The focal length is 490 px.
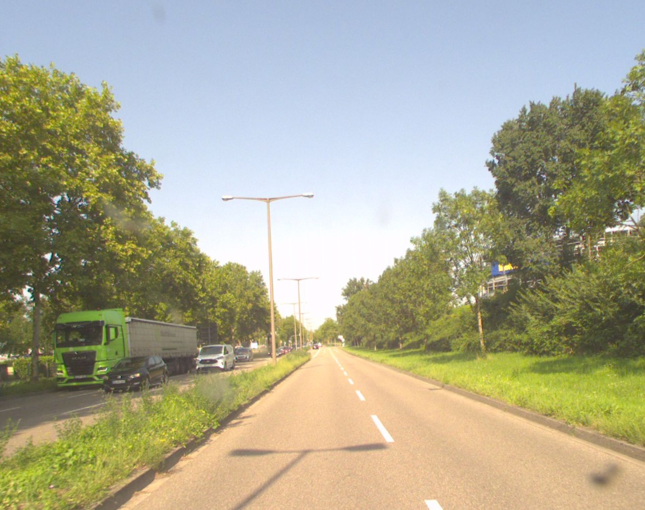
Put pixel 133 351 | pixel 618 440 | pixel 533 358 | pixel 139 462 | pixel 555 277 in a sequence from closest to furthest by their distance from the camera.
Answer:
pixel 139 462 → pixel 618 440 → pixel 533 358 → pixel 133 351 → pixel 555 277

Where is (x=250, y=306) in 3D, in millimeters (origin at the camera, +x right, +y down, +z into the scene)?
(-10977, 7975, 75283)

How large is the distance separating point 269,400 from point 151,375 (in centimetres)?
814

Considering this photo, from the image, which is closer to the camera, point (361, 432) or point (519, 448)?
point (519, 448)

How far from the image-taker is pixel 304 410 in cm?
1147

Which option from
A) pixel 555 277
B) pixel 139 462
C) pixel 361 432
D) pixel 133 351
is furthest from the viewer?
pixel 555 277

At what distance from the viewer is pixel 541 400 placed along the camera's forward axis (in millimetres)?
9482

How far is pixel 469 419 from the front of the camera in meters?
9.47

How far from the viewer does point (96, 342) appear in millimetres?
22895

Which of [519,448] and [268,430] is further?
[268,430]

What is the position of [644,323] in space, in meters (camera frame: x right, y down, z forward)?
(10.62, 2.21, 15.58)

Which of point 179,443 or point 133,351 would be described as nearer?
point 179,443

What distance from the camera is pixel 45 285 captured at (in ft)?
81.3

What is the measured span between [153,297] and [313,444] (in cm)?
3367

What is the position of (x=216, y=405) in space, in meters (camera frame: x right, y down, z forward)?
(-1.98, 2.78, 8.93)

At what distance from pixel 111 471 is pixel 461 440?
5003 mm

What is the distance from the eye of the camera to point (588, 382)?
12722 millimetres

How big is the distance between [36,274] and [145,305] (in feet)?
42.2

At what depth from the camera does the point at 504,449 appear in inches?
255

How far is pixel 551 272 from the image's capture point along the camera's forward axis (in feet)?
92.4

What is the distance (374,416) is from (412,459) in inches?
164

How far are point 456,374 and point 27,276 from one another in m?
17.8

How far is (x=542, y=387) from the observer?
1271cm
